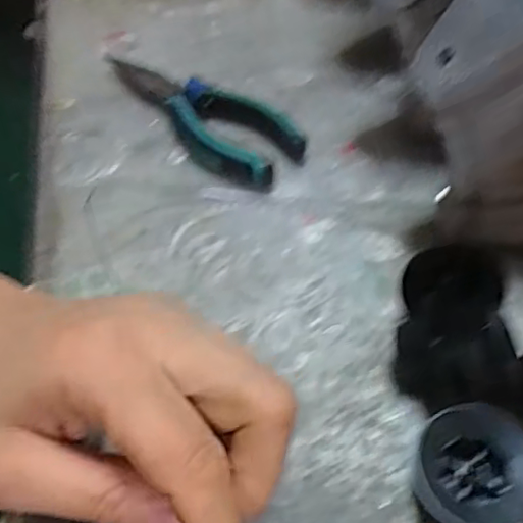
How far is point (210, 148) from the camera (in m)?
0.380
